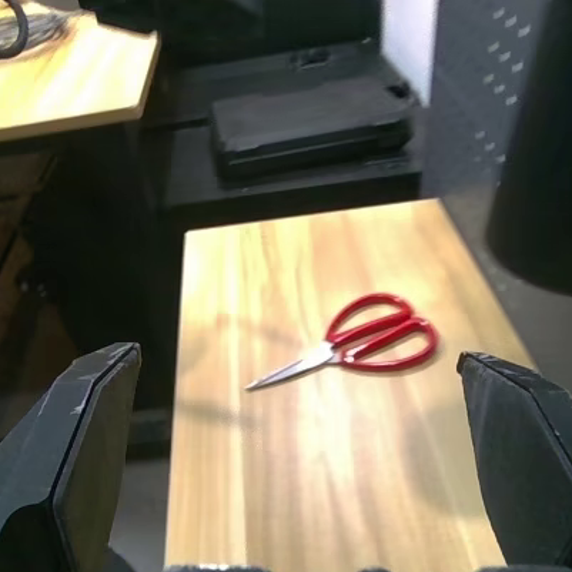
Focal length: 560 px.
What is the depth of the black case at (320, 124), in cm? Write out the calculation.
Physical size ≈ 33.1 cm
Endpoints: (213, 142), (410, 110)
Apparent size = sqrt((410 - 213)^2 + (142 - 110)^2) = 200 px
Depth = focal length * physical size / apparent size = 560 * 33.1 / 200 = 92.7 cm
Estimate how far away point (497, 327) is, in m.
0.476
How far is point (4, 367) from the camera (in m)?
1.408
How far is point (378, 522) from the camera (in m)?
0.357
